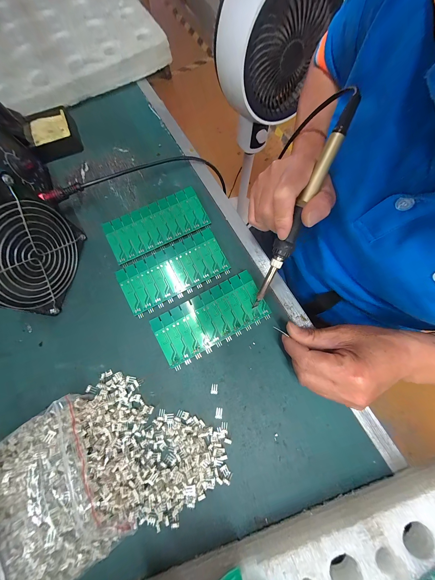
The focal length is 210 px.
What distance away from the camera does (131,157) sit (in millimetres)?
333

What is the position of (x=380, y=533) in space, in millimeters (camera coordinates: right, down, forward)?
(141, 210, 180)

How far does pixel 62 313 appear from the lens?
0.269m

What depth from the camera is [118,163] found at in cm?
33.0

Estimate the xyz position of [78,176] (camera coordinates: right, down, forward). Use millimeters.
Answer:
(-217, -177, 324)

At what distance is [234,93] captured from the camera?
51.5cm

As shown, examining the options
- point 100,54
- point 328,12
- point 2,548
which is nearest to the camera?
point 2,548

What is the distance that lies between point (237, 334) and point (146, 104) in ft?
1.365

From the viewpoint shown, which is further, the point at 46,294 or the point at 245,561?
the point at 46,294

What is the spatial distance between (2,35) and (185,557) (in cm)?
76.8

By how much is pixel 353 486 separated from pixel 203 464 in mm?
158

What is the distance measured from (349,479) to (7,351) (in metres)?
0.421

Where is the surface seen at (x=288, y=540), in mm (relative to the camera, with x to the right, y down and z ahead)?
(64, 226, 188)

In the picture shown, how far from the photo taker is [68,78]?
32.1 centimetres

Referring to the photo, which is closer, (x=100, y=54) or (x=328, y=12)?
(x=100, y=54)

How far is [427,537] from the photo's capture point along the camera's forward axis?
0.594 ft

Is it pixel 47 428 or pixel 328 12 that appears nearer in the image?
pixel 47 428

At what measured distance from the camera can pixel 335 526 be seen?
0.186m

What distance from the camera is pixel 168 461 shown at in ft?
0.737

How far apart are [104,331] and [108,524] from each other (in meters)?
0.190

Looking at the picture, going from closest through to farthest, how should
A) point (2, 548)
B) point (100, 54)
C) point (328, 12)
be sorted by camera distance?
point (2, 548) < point (100, 54) < point (328, 12)

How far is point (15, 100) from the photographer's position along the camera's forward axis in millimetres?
313

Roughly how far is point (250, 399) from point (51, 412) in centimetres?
21.6
